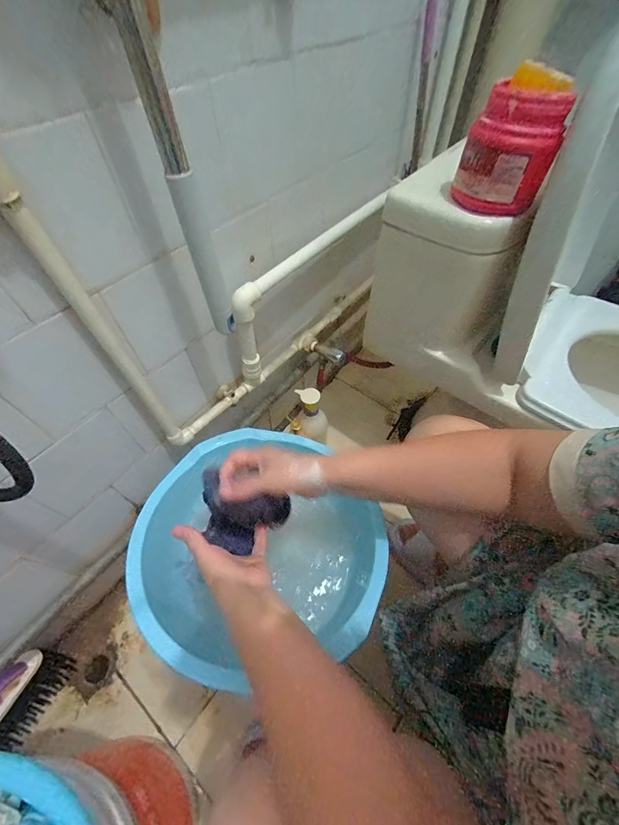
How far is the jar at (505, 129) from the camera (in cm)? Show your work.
Edges: (551, 68), (478, 215)
Real span ≈ 19.0 cm
Span in the image = √((551 − 478)² + (215 − 68)²) = 164 px
Focal length ≈ 330 px
Distance from the camera = focal length × real span ÷ span in the image = 330 × 19.0 ÷ 164 = 38.2 cm
